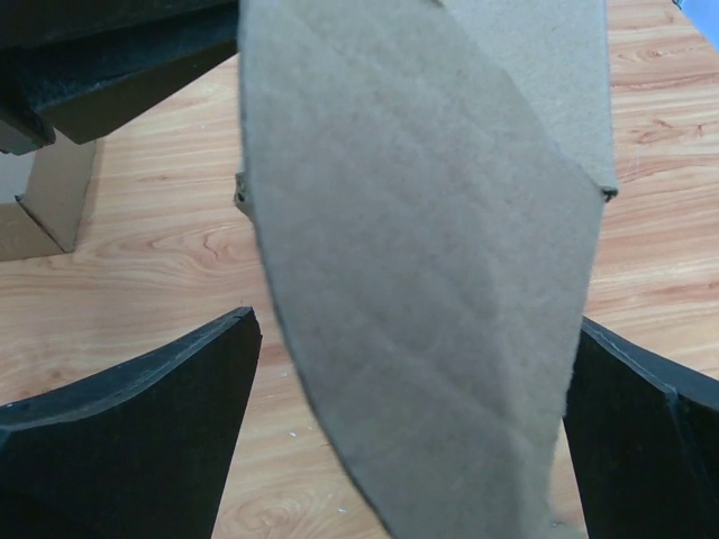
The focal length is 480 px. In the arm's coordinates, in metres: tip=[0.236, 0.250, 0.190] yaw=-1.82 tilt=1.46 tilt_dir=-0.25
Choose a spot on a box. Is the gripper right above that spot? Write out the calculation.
Box: at (6, 197)
Spot straight below the gripper: (383, 325)
Error right in the picture ≈ -0.246 m
Error up in the picture ≈ 0.138 m
Picture right, in the arm's axes = (cos(yaw), sin(yaw)) = (cos(-1.82), sin(-1.82)) = (-0.247, -0.969)
Picture up, in the arm's axes = (-sin(yaw), cos(yaw)) = (0.969, -0.247)
Move = error right * picture right + error up * picture up = -0.246 * (-0.247, -0.969) + 0.138 * (0.969, -0.247) = (0.194, 0.204) m
Target = tip + move = (0.236, 0.250) + (0.194, 0.204) = (0.430, 0.454) m
Distance to move = sqrt(0.194^2 + 0.204^2) = 0.282 m
Lined up (within 0.02 m)? 0.282 >= 0.02, so no
